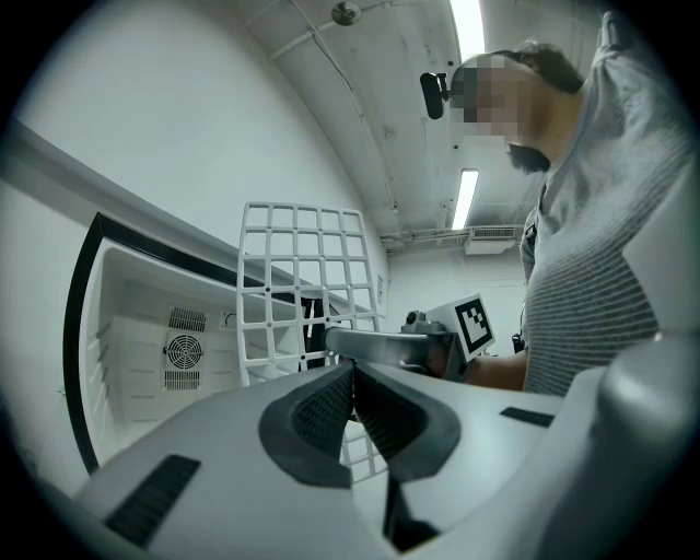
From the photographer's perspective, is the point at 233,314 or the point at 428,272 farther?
the point at 428,272

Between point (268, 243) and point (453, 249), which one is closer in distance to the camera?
point (268, 243)

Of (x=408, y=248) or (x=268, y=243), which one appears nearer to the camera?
(x=268, y=243)

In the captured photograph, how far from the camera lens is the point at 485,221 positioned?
278.9 centimetres

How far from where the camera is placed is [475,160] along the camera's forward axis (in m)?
1.71

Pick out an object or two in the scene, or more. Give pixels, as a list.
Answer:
- shelf [295,284]

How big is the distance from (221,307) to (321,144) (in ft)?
6.17

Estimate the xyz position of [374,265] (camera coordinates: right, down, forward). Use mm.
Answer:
(442, -292, 3014)

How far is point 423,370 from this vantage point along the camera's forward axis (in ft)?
0.50

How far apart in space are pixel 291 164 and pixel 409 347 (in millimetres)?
1455

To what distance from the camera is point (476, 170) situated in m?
1.38

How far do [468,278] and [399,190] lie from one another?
2.39 metres

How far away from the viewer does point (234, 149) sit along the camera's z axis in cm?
66.4

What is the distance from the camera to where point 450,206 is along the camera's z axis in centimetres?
261.8

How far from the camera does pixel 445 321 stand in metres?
0.17

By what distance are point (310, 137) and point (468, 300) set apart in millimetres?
1880

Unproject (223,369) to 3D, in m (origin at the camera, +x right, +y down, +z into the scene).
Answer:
(-0.352, 0.245, 0.360)

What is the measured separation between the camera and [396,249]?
12.943 feet
